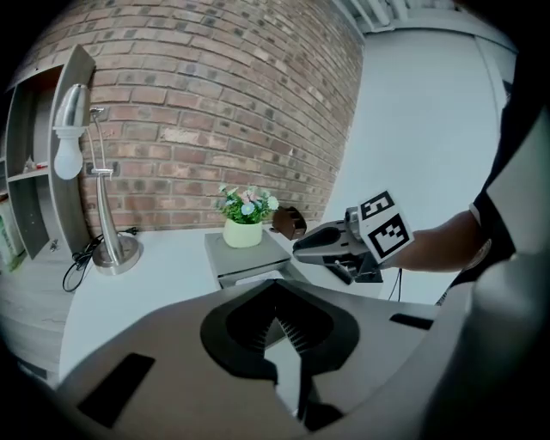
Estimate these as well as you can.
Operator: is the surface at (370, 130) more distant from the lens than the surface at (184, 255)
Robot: Yes
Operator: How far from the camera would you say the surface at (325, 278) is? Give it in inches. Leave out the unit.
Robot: 16.5
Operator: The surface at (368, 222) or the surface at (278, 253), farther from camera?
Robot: surface at (278, 253)
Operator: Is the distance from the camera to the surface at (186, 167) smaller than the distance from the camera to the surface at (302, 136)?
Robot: Yes
